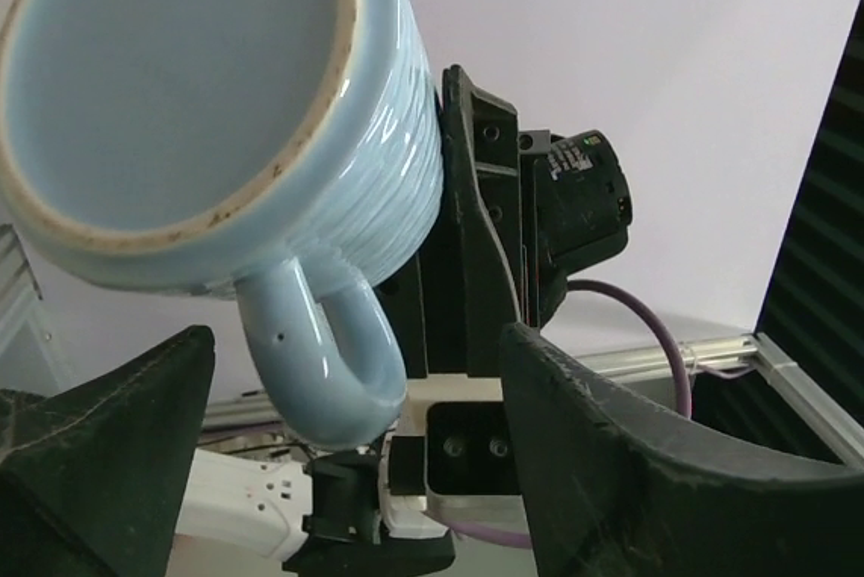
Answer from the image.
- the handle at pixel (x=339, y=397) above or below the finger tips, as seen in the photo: below
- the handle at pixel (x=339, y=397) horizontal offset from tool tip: 0.2 cm left
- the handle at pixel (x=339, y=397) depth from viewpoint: 11.8 cm
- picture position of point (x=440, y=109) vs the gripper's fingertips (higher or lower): higher
